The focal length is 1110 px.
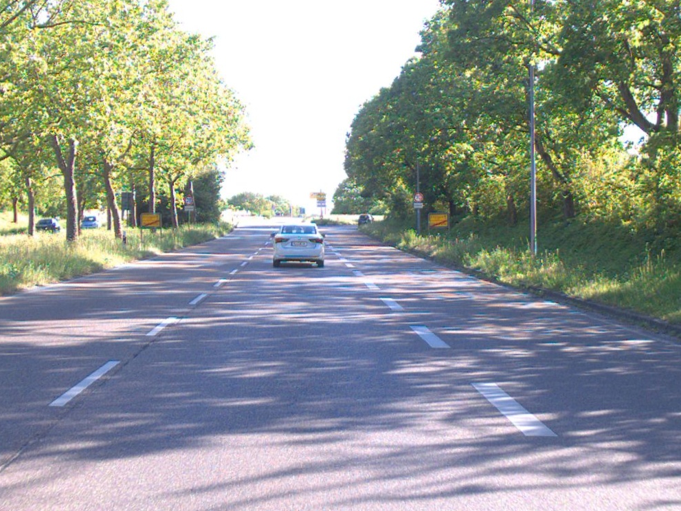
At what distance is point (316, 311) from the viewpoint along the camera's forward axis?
20.8 meters

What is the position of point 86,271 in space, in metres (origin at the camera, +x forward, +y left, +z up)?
(32.34, 7.39, -0.44)

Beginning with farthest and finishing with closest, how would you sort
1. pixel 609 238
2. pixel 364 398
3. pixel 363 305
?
pixel 609 238 > pixel 363 305 > pixel 364 398

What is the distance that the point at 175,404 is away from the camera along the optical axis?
990cm

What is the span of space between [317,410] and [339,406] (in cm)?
24

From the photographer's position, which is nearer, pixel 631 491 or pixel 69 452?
pixel 631 491

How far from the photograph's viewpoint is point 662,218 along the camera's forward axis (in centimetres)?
2886

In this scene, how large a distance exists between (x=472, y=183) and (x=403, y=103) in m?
7.38

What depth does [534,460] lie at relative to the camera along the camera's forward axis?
7.75 m

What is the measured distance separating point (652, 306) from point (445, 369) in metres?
8.30

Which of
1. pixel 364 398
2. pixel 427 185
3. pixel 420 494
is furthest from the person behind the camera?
pixel 427 185

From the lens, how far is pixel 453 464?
7540 mm

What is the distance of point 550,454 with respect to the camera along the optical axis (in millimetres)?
7824

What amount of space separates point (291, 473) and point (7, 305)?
51.4 feet

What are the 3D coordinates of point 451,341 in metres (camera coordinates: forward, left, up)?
(15.71, -1.56, -1.16)

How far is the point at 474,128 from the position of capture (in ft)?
163

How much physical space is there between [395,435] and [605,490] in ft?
6.90

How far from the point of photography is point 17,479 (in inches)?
279

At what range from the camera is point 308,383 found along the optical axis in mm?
11239

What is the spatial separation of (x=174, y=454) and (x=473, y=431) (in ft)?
7.78

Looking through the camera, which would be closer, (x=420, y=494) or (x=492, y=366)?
(x=420, y=494)

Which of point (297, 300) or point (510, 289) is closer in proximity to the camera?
point (297, 300)

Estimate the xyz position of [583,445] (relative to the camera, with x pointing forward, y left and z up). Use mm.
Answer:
(8258, -1790, -1334)
